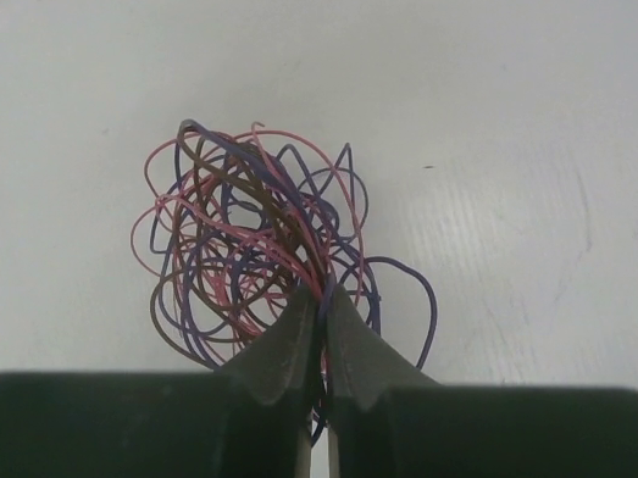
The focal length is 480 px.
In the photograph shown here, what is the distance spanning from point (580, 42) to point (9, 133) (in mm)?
385

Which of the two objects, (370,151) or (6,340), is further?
(6,340)

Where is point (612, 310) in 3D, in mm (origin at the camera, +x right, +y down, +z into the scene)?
(178, 43, 283)

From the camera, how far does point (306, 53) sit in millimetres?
309

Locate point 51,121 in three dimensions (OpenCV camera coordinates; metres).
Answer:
(-0.185, -0.082, 0.329)

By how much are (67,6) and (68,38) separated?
0.074 feet

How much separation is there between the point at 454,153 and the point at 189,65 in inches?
7.24

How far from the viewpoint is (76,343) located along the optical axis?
1.059 ft

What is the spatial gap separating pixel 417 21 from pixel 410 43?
15mm

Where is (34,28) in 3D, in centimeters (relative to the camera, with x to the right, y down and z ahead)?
(-19.9, -14.8, 33.3)

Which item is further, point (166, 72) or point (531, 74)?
point (166, 72)

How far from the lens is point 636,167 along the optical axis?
285mm

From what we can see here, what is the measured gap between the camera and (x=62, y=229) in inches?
12.83

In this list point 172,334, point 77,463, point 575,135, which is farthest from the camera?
point 172,334

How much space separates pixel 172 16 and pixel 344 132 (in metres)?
0.143

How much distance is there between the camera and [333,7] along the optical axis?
30.8 cm

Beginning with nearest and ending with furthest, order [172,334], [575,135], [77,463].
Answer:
[77,463], [575,135], [172,334]

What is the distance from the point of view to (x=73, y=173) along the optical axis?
0.326 metres

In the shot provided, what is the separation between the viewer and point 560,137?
0.289m

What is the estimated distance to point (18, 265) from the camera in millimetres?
328

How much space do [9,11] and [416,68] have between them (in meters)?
0.288

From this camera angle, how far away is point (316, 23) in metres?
0.309

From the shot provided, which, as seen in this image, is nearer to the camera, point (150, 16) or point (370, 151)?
point (370, 151)
